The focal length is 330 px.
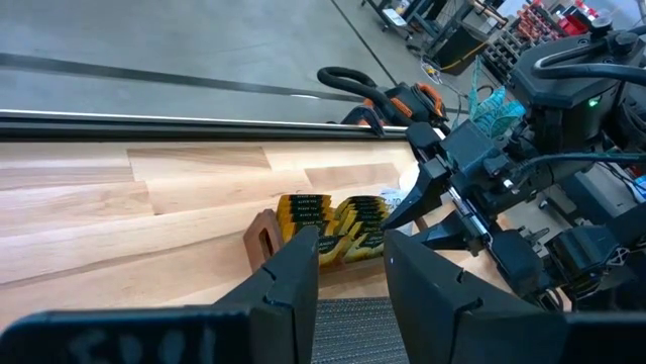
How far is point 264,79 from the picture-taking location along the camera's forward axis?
225.4 cm

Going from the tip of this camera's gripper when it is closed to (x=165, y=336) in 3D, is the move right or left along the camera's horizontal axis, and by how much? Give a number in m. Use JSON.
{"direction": "left", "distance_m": 0.028}

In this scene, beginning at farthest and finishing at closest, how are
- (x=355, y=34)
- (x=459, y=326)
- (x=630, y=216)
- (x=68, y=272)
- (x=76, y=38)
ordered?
(x=355, y=34), (x=76, y=38), (x=630, y=216), (x=68, y=272), (x=459, y=326)

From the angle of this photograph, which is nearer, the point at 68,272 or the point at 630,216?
the point at 68,272

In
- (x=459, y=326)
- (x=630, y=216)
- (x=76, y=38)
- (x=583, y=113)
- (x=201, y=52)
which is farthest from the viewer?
(x=201, y=52)

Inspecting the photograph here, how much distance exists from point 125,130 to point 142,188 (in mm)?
72

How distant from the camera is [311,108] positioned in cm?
232.6

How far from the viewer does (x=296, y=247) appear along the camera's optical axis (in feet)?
0.290

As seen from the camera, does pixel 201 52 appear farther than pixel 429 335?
Yes

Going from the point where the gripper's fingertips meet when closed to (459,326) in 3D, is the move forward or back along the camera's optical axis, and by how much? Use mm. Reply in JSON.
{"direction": "back", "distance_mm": 49}

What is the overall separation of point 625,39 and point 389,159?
16.94 inches

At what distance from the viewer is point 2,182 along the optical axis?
0.280 meters

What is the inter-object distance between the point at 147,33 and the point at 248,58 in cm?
64.1

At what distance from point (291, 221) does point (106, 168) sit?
0.200 metres

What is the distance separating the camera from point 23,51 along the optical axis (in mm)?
1428

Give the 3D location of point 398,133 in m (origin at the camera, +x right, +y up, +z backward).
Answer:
(0.155, 0.109, -0.699)

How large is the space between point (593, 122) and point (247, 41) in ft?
8.296

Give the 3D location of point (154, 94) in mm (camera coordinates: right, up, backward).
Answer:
(-877, 464, -1665)

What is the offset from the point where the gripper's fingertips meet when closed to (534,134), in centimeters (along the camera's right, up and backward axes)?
(16.7, 6.2, -16.5)

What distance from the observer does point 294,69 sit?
2.522 meters

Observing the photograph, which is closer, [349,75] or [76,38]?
[76,38]

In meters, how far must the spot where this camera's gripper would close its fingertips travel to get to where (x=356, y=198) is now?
0.273

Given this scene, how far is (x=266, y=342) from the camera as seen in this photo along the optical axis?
0.142 feet

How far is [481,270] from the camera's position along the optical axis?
0.583 meters

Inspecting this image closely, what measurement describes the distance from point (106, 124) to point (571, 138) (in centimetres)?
44.4

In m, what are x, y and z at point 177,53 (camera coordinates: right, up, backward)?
(-0.891, 0.790, -1.944)

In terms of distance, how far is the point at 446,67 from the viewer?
4008mm
